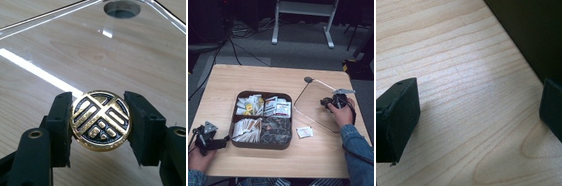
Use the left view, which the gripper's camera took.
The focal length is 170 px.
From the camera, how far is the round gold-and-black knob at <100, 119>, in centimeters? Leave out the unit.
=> 8.5
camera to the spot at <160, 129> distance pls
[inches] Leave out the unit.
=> 2.9
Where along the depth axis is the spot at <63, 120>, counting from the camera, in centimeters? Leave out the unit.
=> 7.1
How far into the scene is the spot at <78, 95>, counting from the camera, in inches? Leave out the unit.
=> 6.1
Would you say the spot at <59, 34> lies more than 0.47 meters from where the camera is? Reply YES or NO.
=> NO
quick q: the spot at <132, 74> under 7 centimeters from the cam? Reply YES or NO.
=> NO
